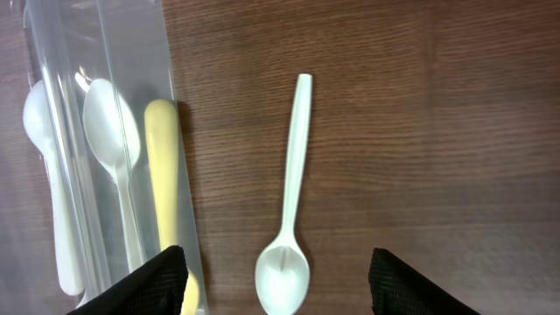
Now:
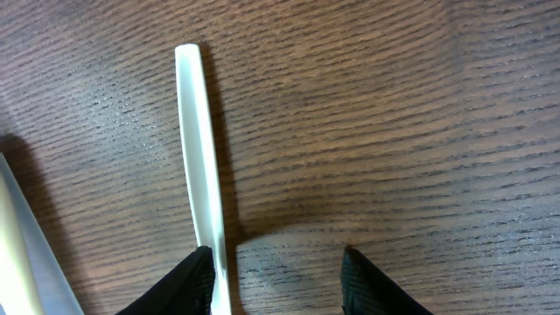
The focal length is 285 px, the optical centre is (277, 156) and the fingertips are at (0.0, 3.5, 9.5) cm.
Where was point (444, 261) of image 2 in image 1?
[415, 206]
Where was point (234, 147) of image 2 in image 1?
[316, 129]
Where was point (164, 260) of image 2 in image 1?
[257, 189]
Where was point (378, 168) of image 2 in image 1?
[388, 151]
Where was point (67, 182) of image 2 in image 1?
[209, 134]
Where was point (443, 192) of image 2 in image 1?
[418, 167]
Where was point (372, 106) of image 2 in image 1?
[389, 119]
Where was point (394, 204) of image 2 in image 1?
[393, 171]
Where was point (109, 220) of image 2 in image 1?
[228, 161]
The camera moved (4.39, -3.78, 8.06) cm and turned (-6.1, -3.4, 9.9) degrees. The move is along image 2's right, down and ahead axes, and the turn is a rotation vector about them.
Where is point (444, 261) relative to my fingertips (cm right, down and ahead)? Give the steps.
In image 1: (415, 206)
Lens distortion: small
Without the rotation = (415, 206) rotated by (6.1, 3.4, -9.9) degrees = (439, 150)
Shift in y = 150 - 261 = -111 px
Pixels from centre = 150 - 156 = -6 px
Depth = (focal length * move down - pixels from centre * move ahead) / shift = (285 * (-3.78) - (-6) * 8.06) / (-111) = (-1077.3 - (-48.36)) / (-111) = -1028.94 / (-111) = 9.3 cm
Right of the camera = (x - centre x) * depth / focal length = (444 - 277) * 9.3 / 285 = 5.4 cm
Down from the camera = (y - centre y) * depth / focal length = (261 - 156) * 9.3 / 285 = 3.4 cm
Offset = (right, down, depth) - fingertips = (5.4, 3.4, 9.3) - (0.0, 3.5, 9.5) = (5.4, -0.1, -0.2) cm
If I closed now, would that point be between the fingertips? no
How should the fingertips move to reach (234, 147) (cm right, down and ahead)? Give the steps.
In image 1: (316, 129)
Lens distortion: small
Without the rotation = (316, 129) rotated by (6.1, 3.4, -9.9) degrees = (326, 90)
Shift in x = 326 - 234 = 92 px
Pixels from centre = 326 - 277 = 49 px
Depth = (focal length * move right - pixels from centre * move ahead) / shift = (285 * 4.39 - 49 * 8.06) / 92 = (1251.15 - 394.94) / 92 = 856.21 / 92 = 9.3 cm
Right of the camera = (x - centre x) * depth / focal length = (234 - 277) * 9.3 / 285 = -1.4 cm
Down from the camera = (y - centre y) * depth / focal length = (147 - 156) * 9.3 / 285 = -0.3 cm
Offset = (right, down, depth) - fingertips = (-1.4, -0.3, 9.3) - (0.0, 3.5, 9.5) = (-1.4, -3.8, -0.2) cm
If I closed now, would that point be between the fingertips? no
